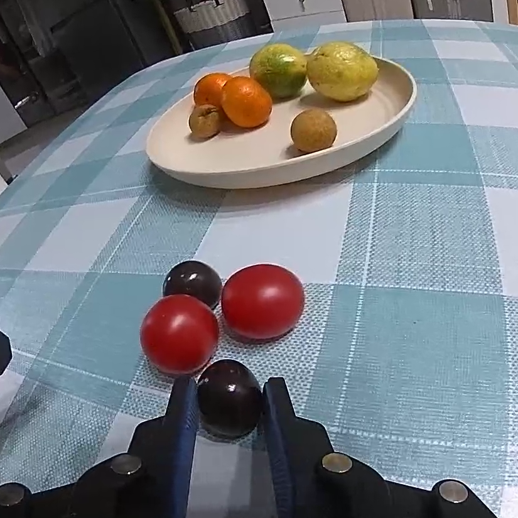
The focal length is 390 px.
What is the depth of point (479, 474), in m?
0.10
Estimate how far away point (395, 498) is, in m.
0.07
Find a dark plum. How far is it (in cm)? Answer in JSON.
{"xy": [230, 398], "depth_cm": 11.5}
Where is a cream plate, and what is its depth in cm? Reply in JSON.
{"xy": [361, 149], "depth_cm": 18.6}
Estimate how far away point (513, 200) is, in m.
0.16
